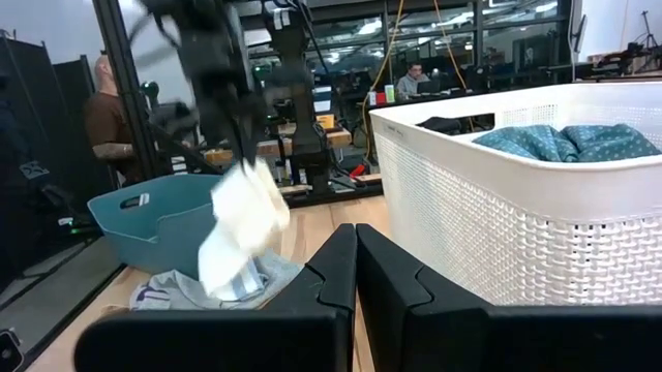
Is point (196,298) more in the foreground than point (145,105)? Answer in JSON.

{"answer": true}

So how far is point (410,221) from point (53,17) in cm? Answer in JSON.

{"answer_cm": 341.7}

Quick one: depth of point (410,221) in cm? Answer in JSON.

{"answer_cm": 34.7}

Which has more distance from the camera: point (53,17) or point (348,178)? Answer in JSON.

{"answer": "point (53,17)"}

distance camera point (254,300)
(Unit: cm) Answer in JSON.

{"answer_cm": 43.3}

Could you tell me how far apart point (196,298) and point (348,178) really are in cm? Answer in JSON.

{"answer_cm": 48.2}

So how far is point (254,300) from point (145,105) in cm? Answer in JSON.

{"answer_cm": 47.5}

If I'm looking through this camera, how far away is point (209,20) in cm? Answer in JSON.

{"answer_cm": 33.3}

